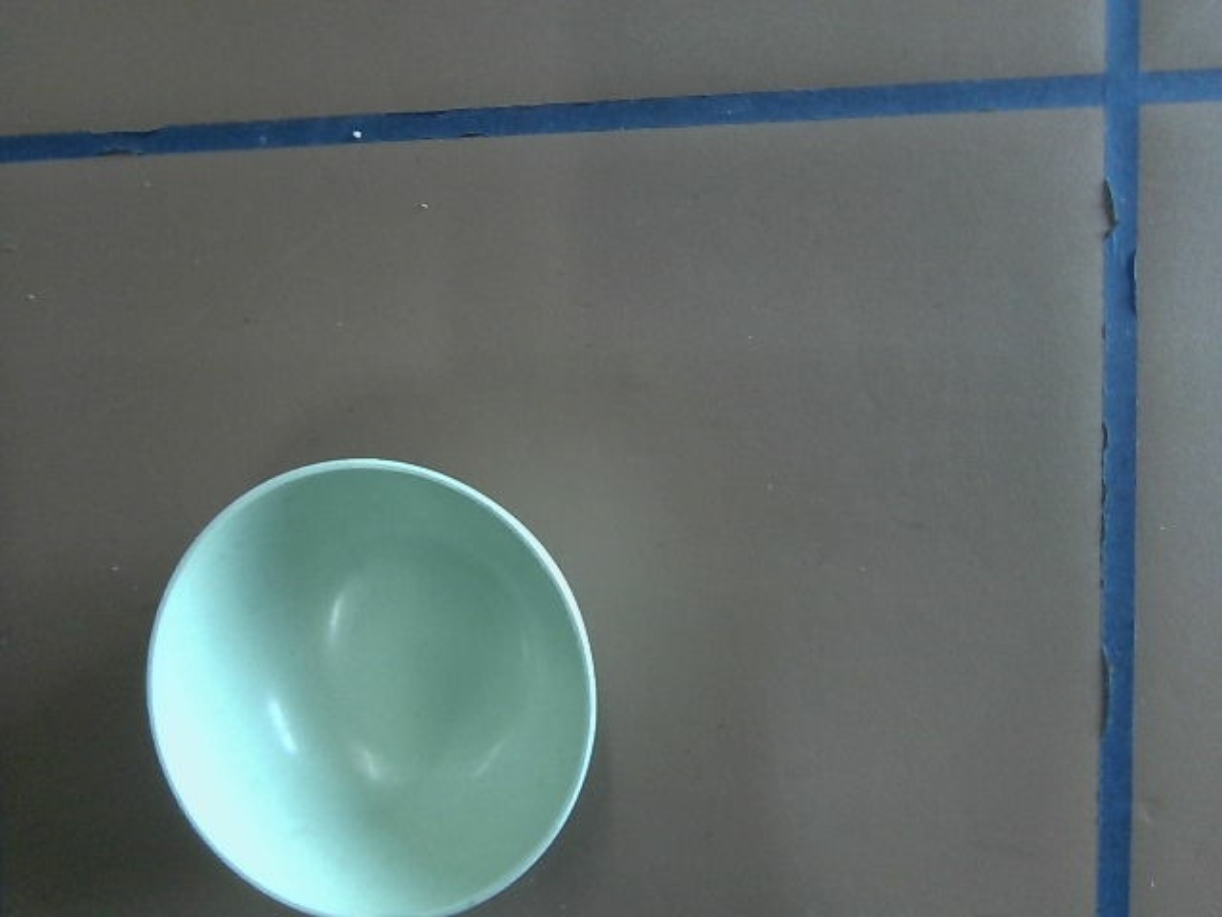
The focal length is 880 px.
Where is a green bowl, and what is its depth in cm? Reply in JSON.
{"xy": [371, 667], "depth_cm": 30.1}
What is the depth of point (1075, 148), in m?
0.282
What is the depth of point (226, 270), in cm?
31.7
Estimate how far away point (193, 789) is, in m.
0.267
